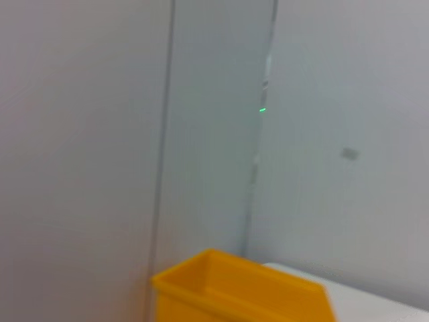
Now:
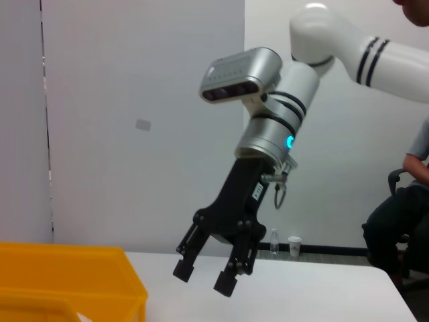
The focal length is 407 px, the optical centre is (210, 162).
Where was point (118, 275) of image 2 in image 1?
[317, 309]
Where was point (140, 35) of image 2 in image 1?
[361, 66]
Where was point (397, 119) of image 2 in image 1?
out of view
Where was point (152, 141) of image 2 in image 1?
[355, 171]
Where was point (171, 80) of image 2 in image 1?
[387, 113]
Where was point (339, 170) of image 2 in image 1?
out of view
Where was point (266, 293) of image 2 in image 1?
out of view
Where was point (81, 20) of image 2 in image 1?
[304, 50]
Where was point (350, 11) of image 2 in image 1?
out of view
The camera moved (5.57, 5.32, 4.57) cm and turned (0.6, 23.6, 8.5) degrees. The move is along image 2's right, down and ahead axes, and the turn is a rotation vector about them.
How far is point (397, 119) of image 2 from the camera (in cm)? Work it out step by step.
Same point in image 1: out of view, so can't triangulate
Estimated depth ≈ 253.4 cm
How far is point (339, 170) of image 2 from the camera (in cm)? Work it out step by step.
Same point in image 1: out of view, so can't triangulate
Estimated depth ≈ 264.2 cm
